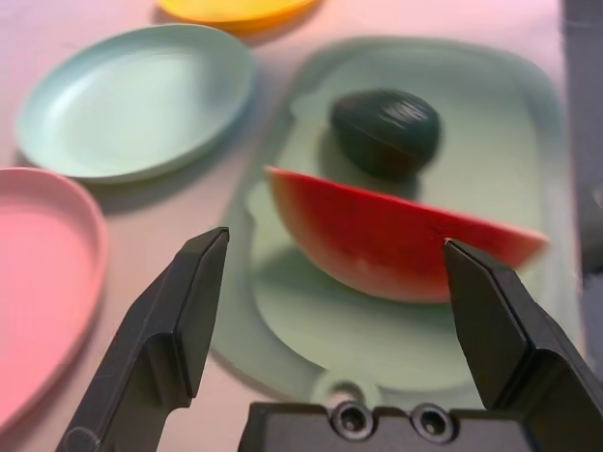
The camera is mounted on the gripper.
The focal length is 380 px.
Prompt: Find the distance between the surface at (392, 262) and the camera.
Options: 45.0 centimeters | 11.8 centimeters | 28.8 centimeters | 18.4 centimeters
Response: 18.4 centimeters

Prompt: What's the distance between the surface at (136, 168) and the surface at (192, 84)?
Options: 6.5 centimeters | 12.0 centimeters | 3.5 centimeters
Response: 12.0 centimeters

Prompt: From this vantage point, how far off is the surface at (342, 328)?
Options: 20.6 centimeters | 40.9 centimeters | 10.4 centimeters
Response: 20.6 centimeters

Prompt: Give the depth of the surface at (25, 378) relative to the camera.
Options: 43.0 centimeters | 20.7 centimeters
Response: 20.7 centimeters

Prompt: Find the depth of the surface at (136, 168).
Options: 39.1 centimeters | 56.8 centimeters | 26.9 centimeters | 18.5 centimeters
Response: 26.9 centimeters

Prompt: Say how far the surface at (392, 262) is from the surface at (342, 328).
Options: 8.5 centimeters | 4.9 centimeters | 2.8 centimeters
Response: 4.9 centimeters

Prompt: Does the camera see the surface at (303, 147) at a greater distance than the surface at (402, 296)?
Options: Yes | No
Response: Yes

